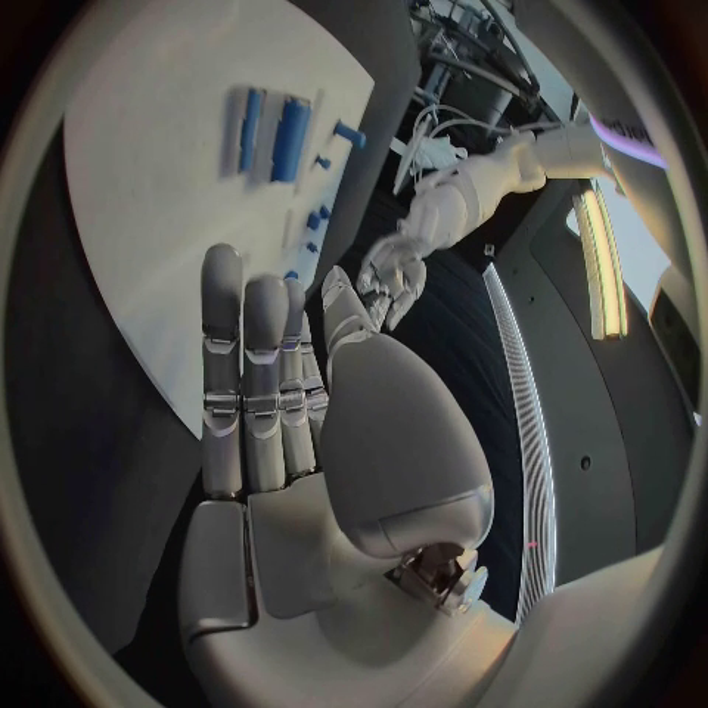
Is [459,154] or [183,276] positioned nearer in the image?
[183,276]

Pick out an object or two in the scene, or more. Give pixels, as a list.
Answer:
- blocks (282, 121)
- board (164, 133)

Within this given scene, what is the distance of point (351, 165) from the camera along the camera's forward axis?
35.3 centimetres

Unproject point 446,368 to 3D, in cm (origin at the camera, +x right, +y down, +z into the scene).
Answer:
(66.4, 8.3, 125.6)

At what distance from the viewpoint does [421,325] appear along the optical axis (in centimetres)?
131.8

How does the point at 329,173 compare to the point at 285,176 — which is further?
the point at 329,173

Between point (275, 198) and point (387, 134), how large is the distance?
488 mm

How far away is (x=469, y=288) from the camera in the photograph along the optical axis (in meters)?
2.07

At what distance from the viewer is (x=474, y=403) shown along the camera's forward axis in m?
1.24

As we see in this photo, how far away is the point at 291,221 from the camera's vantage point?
25.1 centimetres

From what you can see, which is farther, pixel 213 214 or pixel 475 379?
pixel 475 379

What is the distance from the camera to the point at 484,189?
273 millimetres

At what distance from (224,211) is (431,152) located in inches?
68.63

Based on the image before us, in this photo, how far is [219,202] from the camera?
12.3 centimetres

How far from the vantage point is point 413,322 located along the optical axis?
1298mm

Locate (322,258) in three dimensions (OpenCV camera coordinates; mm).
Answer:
(-74, -210, 526)

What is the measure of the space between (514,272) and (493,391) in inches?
63.40
